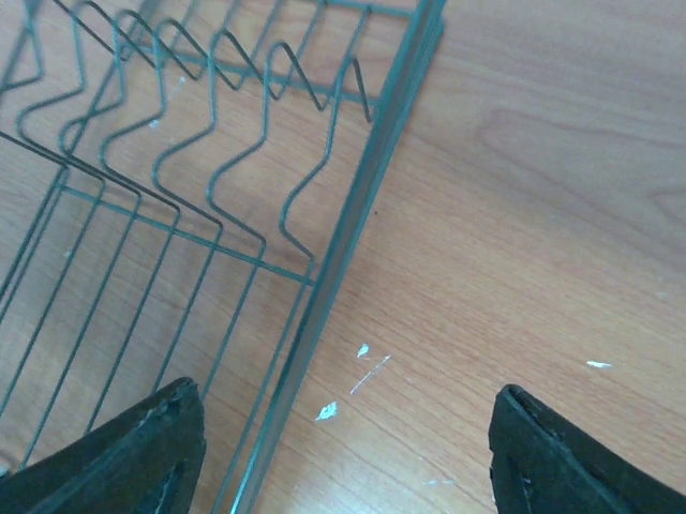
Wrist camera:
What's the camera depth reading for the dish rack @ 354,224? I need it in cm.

around 23.8 centimeters

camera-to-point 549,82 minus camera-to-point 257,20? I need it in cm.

around -5.0 centimeters

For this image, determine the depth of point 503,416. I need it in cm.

around 7.4 centimeters

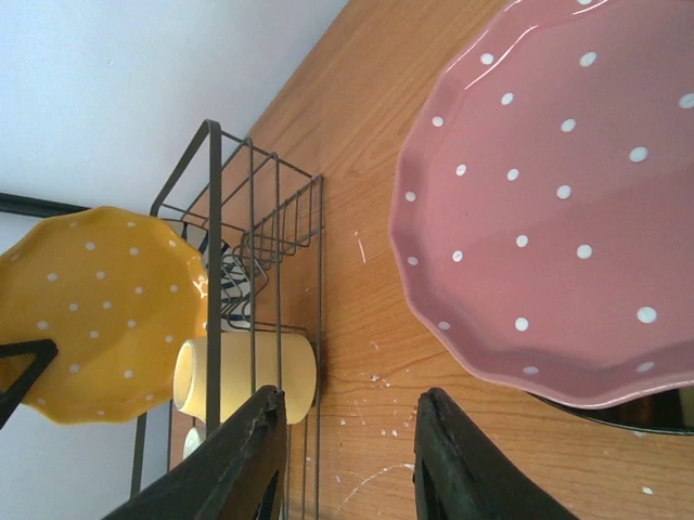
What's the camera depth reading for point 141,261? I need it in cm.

around 41.2 centimeters

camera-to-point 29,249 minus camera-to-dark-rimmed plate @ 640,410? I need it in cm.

around 20.2 centimeters

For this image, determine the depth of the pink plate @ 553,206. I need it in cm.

around 19.8 centimeters

